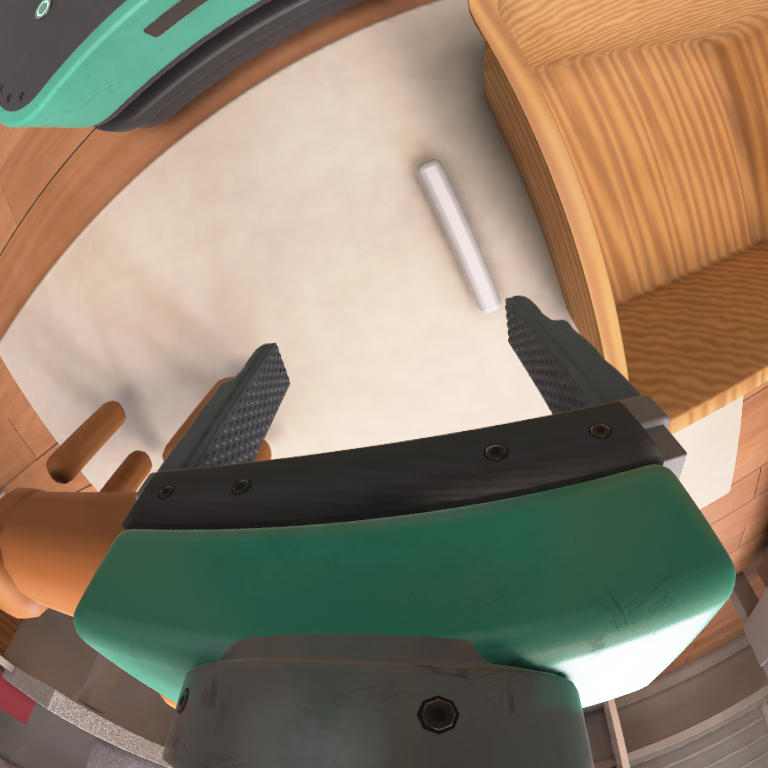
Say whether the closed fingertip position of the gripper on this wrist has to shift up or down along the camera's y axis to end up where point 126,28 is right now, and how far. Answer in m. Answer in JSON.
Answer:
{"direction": "up", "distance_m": 0.246}

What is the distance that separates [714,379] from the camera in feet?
0.99

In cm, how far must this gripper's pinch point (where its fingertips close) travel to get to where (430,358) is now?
34.6

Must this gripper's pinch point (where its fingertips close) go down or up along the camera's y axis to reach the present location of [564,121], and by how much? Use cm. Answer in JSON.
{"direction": "up", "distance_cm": 29.4}

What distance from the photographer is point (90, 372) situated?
561mm

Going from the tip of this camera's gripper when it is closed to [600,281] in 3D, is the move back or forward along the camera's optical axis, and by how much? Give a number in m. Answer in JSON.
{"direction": "forward", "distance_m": 0.065}

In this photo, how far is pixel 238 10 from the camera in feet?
0.71

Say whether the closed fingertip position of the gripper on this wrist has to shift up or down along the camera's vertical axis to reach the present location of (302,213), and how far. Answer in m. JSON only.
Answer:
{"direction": "up", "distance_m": 0.188}

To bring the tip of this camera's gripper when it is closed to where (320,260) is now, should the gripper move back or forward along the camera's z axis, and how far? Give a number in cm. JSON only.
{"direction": "forward", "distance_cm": 28.3}

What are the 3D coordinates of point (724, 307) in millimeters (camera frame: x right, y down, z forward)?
(428, -96, 353)

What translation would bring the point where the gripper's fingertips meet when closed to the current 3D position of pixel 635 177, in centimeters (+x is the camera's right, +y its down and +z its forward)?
(31.9, -24.5, 19.6)

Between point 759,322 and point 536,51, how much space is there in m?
0.40

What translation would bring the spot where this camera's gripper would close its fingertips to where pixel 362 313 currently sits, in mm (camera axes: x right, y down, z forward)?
(-32, -71, 315)

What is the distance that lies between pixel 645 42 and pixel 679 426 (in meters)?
0.47

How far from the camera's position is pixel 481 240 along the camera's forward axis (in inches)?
17.60

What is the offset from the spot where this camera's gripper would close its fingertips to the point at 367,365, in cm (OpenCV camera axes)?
(-2.7, -0.5, 35.0)

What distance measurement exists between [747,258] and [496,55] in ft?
1.68

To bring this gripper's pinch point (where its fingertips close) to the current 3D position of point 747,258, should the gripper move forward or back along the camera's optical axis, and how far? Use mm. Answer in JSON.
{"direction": "forward", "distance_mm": 198}

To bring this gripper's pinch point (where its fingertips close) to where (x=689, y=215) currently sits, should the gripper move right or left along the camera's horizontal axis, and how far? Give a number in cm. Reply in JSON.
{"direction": "right", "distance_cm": 42.2}

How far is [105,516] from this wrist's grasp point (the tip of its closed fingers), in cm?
30.8
